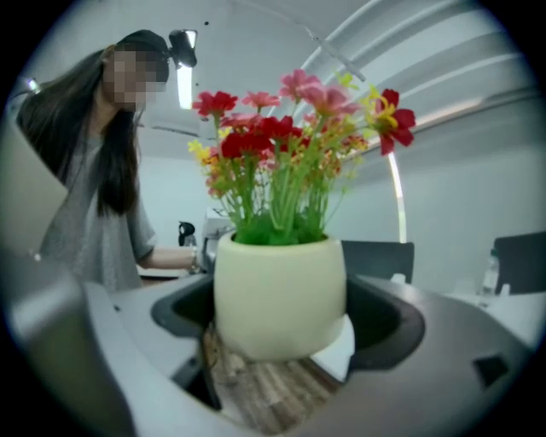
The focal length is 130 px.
What's the range from the camera to the spot at pixel [180, 215]?
=> 7.2ft
camera to the spot at pixel [182, 209] distance pls
=> 7.3ft
Depth to the spot at pixel [177, 148], please.
=> 7.5ft
Give the depth of the spot at pixel [182, 142] relative to the camera.
=> 7.8ft
Is the spot at pixel [336, 227] nearer to the camera than the spot at pixel [165, 218], or the other way round?
=> The spot at pixel [336, 227]
Does the spot at pixel [198, 126] lie beyond 20ft of the camera? True or false?
=> False
The spot at pixel [198, 126] from the spot at pixel [182, 209], distance?
=> 6.5ft
